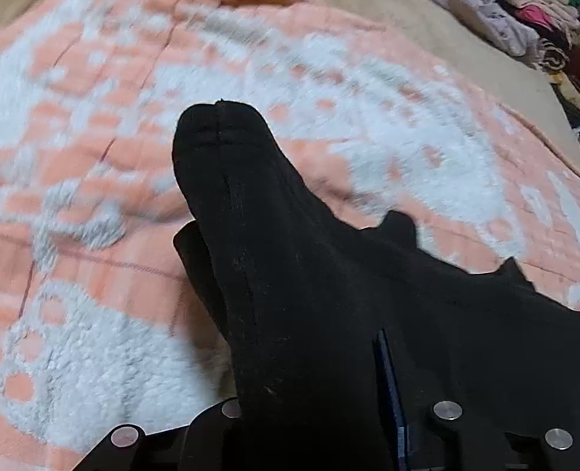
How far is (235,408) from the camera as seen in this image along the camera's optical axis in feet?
0.263

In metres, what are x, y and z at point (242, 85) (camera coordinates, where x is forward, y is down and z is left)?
(0.257, -0.112, 0.038)

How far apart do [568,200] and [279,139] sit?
473 mm

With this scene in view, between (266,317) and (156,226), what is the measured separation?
0.381 feet

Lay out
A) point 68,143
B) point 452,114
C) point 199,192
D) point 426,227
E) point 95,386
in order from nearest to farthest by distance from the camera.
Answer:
point 199,192
point 95,386
point 68,143
point 426,227
point 452,114

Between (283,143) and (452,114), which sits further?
(452,114)

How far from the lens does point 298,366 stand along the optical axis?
7.7 cm

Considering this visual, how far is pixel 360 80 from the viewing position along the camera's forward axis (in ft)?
1.049

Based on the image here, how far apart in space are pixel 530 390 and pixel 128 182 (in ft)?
0.963

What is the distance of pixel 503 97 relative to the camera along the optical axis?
0.517m

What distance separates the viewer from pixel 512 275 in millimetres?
256

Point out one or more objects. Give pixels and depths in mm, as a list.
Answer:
- black garment (316, 289): 91 mm
- orange-and-white fleece blanket (101, 169): 173 mm

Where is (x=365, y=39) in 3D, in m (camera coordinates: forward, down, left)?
(0.372, -0.225, -0.080)

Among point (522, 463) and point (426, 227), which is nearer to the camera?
point (522, 463)

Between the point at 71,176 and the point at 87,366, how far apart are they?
92 mm

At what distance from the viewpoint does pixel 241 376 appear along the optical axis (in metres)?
0.077

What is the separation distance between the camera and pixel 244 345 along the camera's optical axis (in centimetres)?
8.1

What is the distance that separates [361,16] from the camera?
16.74 inches
